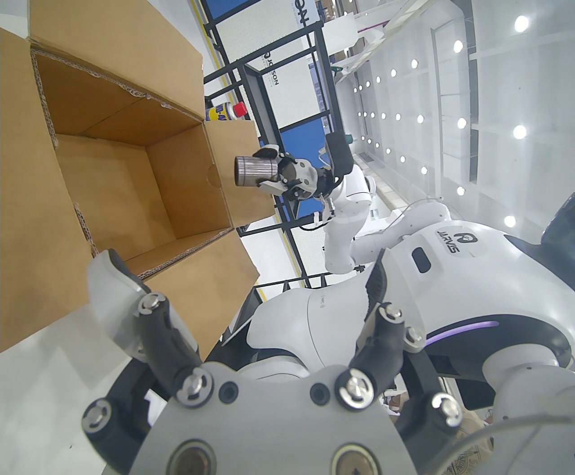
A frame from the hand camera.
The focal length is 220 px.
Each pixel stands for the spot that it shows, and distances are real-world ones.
Point 444,342 lies at a distance from point 360,279 of about 0.209 m.
The distance from point 492,42 to point 219,331 is 5.596 m.
The depth of point 360,279 is 0.512 m.
In camera coordinates, point 376,370 has a depth of 0.064 m.
